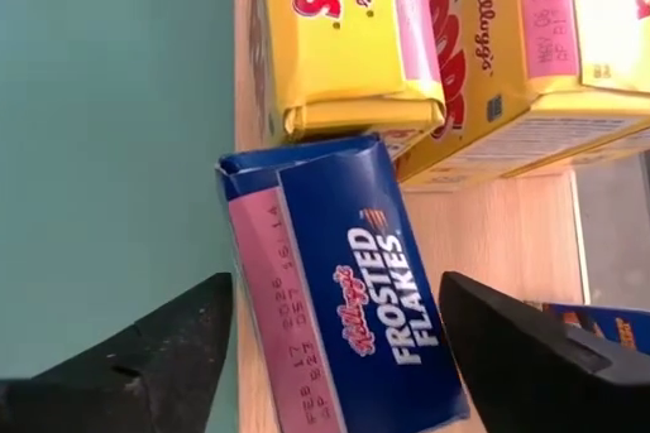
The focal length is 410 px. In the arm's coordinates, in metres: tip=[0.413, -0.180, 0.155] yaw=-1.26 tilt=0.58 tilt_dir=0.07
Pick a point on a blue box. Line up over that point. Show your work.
Blue box: at (342, 303)
Going straight down, the gripper lands at: (347, 294)
Error right in the image ≈ -0.007 m
Error up in the image ≈ -0.003 m
Image right, in the arm's axes = (cos(yaw), sin(yaw)) = (cos(-1.26), sin(-1.26)) = (0.306, -0.952)
Image up, in the arm's axes = (-sin(yaw), cos(yaw)) = (0.952, 0.306)
Move = error right × image right + error up × image up = -0.007 × (0.306, -0.952) + (-0.003) × (0.952, 0.306) = (-0.005, 0.006) m
New position = tip + move = (0.413, -0.180) + (-0.005, 0.006) = (0.408, -0.174) m
Distance to move = √((-0.005)² + 0.006²) = 0.008 m
Lined up before the move (within 0.02 m)? 0.008 < 0.02, so yes
